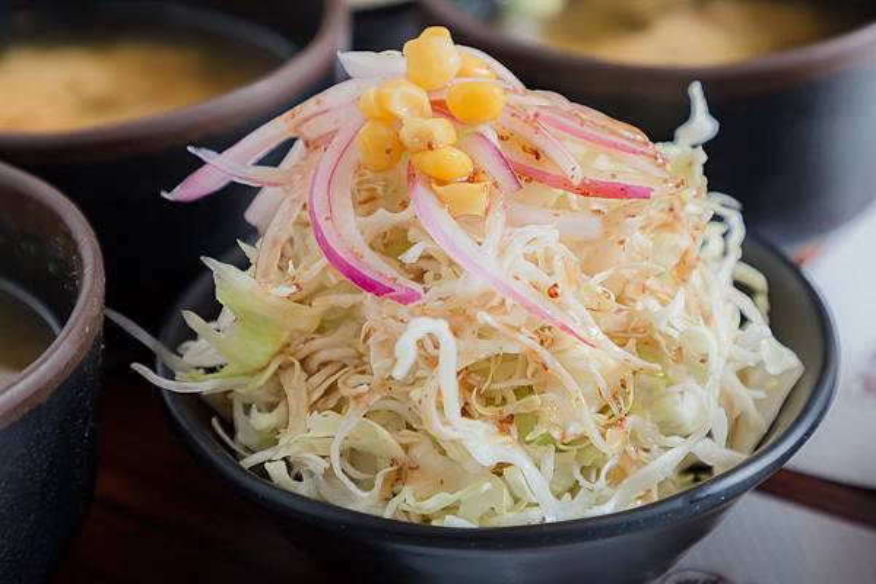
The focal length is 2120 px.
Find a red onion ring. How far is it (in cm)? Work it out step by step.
Pixel: (335, 216)
Opposite edges: (326, 151), (375, 295)
Size in the image = √((375 − 326)² + (295 − 151)²) = 152 px
True size ≈ 2.7 cm
Distance from the camera = focal length × true size / size in the image = 2120 × 2.7 / 152 = 37.7 cm
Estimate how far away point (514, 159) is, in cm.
37.2
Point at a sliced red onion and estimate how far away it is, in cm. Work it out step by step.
Pixel: (267, 139)
Opposite edges: (170, 199), (375, 78)
Size in the image = √((375 − 170)² + (199 − 78)²) = 238 px
True size ≈ 4.3 cm
Distance from the camera = focal length × true size / size in the image = 2120 × 4.3 / 238 = 38.3 cm
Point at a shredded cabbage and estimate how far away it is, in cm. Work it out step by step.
Pixel: (494, 361)
Opposite edges: (149, 378), (768, 332)
Size in the image = √((768 − 149)² + (378 − 332)²) = 621 px
True size ≈ 10.9 cm
Distance from the camera = focal length × true size / size in the image = 2120 × 10.9 / 621 = 37.2 cm
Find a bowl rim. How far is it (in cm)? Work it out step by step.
Pixel: (548, 530)
Opposite edges: (191, 454), (816, 425)
Size in the image = √((816 − 191)² + (454 − 425)²) = 626 px
True size ≈ 10.5 cm
Distance from the camera = focal length × true size / size in the image = 2120 × 10.5 / 626 = 35.6 cm
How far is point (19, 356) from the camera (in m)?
0.397
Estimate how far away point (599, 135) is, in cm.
37.5
